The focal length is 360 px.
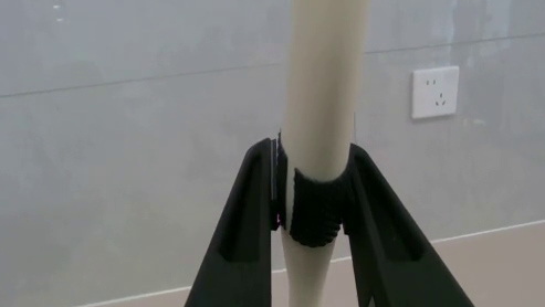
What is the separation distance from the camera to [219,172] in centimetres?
62.2

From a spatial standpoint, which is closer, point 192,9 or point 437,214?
point 192,9

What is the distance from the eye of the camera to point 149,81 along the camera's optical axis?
0.57 m

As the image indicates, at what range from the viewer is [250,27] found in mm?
569

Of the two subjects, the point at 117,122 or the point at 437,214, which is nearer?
the point at 117,122

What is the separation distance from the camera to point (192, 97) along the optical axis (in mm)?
583

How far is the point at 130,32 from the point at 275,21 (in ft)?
0.70

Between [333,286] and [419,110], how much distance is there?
34.9cm

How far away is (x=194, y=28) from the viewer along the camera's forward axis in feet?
1.82

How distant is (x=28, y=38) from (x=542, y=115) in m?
0.89

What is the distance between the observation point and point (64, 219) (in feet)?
1.97

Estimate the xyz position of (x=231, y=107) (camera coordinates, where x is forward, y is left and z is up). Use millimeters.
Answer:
(598, 66, 72)

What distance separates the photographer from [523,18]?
64.4cm

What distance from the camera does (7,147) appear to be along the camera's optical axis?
0.56 m

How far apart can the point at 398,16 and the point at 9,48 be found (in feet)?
1.90

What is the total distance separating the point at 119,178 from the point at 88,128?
0.09 metres

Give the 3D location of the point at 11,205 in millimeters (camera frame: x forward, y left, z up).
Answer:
(582, 414, -84)

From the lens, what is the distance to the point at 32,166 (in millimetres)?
572

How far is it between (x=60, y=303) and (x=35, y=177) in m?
0.23

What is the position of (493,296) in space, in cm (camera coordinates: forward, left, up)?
(57.8, -36.8, -23.8)
